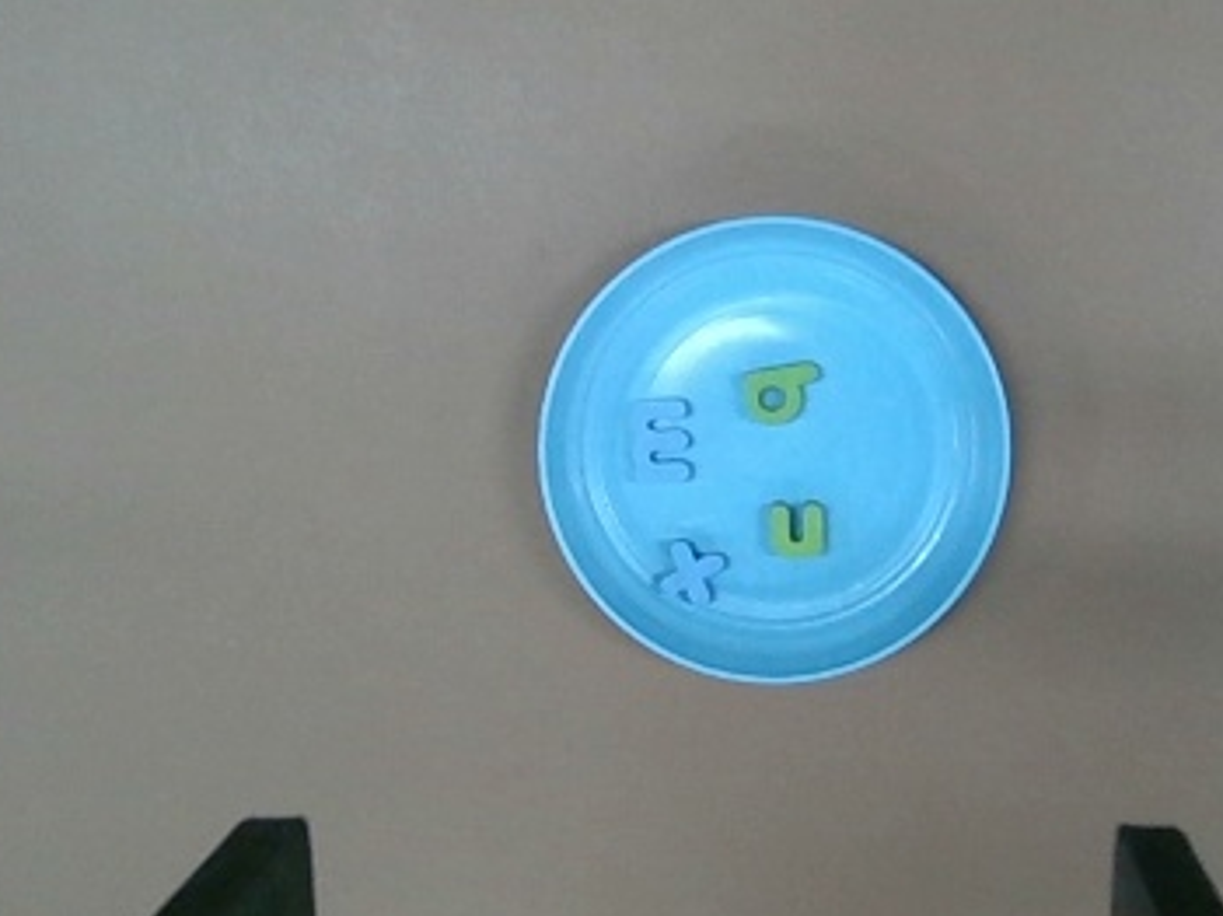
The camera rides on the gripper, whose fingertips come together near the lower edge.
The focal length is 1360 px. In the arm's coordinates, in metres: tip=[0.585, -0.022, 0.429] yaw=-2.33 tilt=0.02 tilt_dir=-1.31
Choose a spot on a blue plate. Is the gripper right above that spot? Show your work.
Blue plate: at (773, 428)
Where the gripper would land: (764, 461)
Gap right in the image ~ 0.004 m
Gap up in the image ~ 0.015 m
Image right, in the arm's axes = (cos(yaw), sin(yaw)) = (cos(-2.33), sin(-2.33)) = (-0.688, -0.725)
Image up, in the arm's axes = (-sin(yaw), cos(yaw)) = (0.725, -0.688)
Move = gap right * image right + gap up * image up = 0.004 * (-0.688, -0.725) + 0.015 * (0.725, -0.688) = (0.008, -0.013) m
Target = tip + move = (0.585, -0.022) + (0.008, -0.013) = (0.593, -0.035) m
Distance to move = sqrt(0.008**2 + (-0.013)**2) = 0.015 m
Lined up (within 0.02 m)? 0.015 < 0.02, so yes
